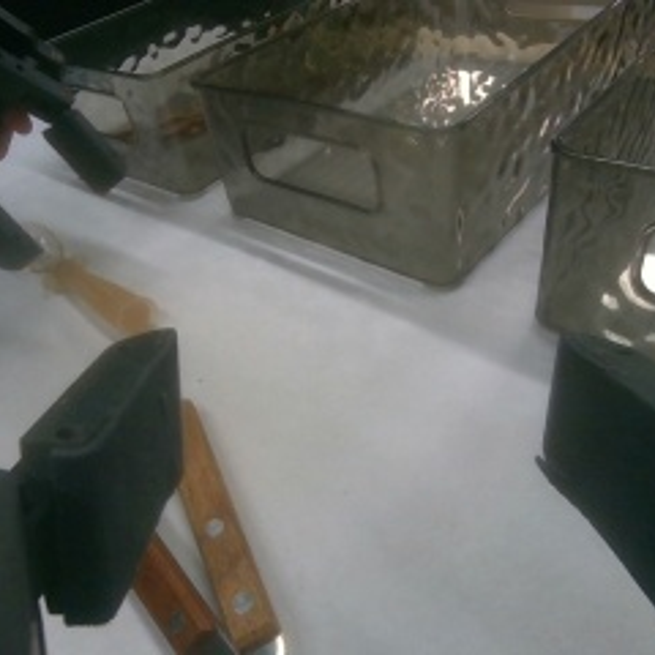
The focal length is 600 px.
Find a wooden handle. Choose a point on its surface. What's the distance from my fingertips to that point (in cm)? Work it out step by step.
Where the fingertips would meet: at (357, 362), depth ~ 11.2 cm
Wooden handle: at (173, 601), depth ~ 16.5 cm
Forward = object depth - fingertip depth = 16.5 - 11.2 = 5.3 cm
Right of the fingertips ~ -4.7 cm
Down from the fingertips ~ 7.0 cm
Distance = sqrt(forward**2 + right**2 + down**2) = sqrt(5.3**2 + (-4.7)**2 + 7.0**2) = 10.0 cm
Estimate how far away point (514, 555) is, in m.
0.174
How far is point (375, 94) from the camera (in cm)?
42.0
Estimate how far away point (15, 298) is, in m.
0.316
